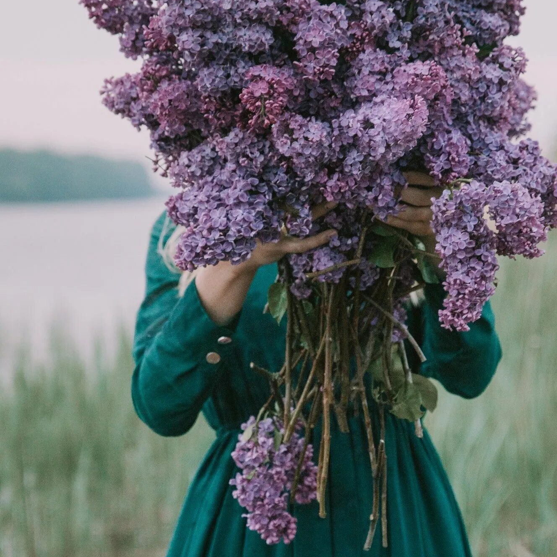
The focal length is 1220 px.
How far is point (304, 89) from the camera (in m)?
1.386
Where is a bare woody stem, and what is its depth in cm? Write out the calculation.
Position in the image: (325, 413)
Edges: (321, 517), (333, 288)
Size in pixels = sqrt((333 - 321)**2 + (517 - 288)**2) = 229 px
True size ~ 28.2 cm
Distance = focal length * true size / size in pixels = 1220 * 28.2 / 229 = 150.2 cm
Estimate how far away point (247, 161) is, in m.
1.368
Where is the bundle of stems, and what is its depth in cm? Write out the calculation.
Position in the image: (345, 362)
Edges: (365, 220), (365, 547)
Size in pixels = 547 - 220 = 327 px
True size ~ 40.5 cm
Distance = focal length * true size / size in pixels = 1220 * 40.5 / 327 = 151.1 cm
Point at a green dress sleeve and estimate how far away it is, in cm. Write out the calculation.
Position in the image: (175, 350)
Edges: (163, 214), (178, 434)
Size in pixels = sqrt((178 - 163)**2 + (434 - 214)**2) = 221 px
True size ~ 30.1 cm
Distance = focal length * true size / size in pixels = 1220 * 30.1 / 221 = 166.2 cm
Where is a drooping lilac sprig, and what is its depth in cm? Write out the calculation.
Position in the image: (272, 478)
Edges: (267, 417), (277, 541)
Size in pixels = sqrt((277 - 267)**2 + (541 - 417)**2) = 124 px
True size ~ 15.3 cm
Distance = focal length * true size / size in pixels = 1220 * 15.3 / 124 = 150.5 cm
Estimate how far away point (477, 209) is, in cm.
134.2
